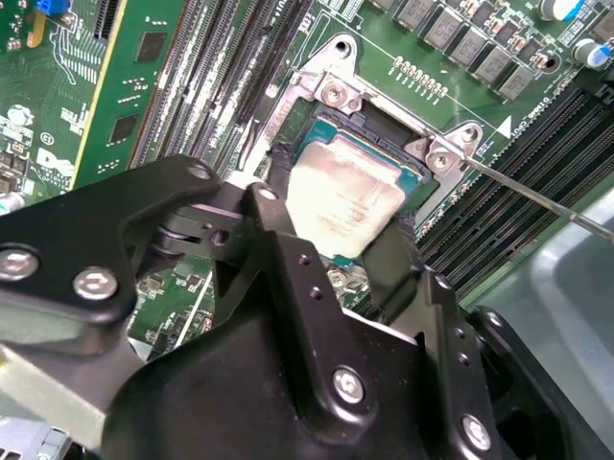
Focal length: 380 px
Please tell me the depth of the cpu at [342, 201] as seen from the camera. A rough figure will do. around 0.14 metres
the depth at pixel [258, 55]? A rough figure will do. around 0.13 metres
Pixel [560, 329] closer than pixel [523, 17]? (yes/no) no
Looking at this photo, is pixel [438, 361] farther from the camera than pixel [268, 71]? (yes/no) no
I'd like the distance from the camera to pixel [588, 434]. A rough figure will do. around 0.09 metres
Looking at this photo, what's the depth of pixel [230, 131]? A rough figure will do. around 0.14 metres
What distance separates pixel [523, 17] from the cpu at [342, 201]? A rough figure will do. around 0.08 metres
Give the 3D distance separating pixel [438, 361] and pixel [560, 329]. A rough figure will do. around 0.09 metres
